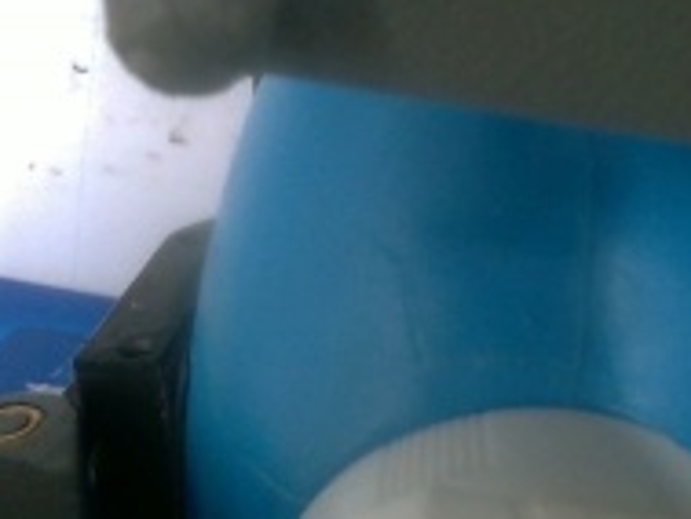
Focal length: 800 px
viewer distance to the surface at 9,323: 34 centimeters
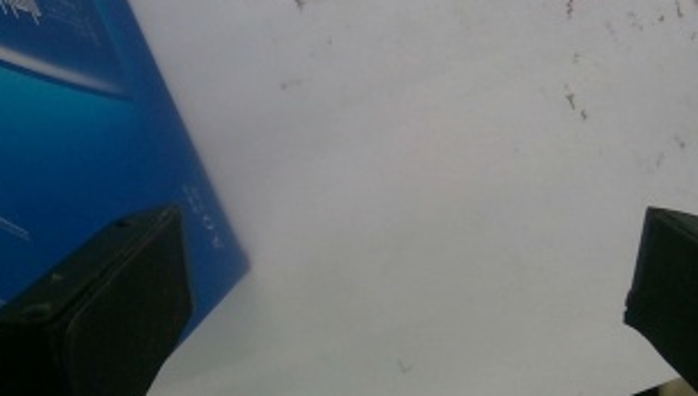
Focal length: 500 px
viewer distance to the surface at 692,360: 8 centimeters
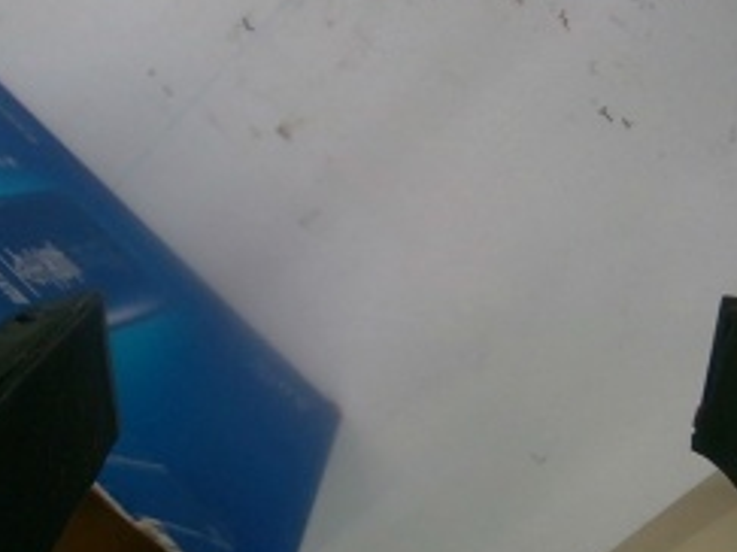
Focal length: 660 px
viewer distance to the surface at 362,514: 34 centimeters
